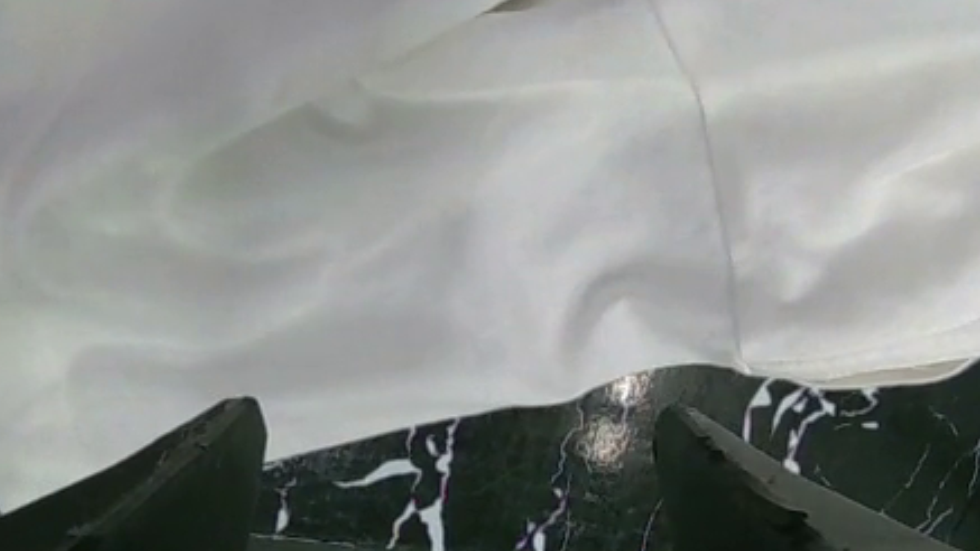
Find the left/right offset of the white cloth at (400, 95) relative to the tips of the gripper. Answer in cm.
1.5 cm left.
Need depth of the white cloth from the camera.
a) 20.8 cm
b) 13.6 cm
a) 20.8 cm
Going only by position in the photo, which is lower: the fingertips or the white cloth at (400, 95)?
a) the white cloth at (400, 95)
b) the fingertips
b) the fingertips
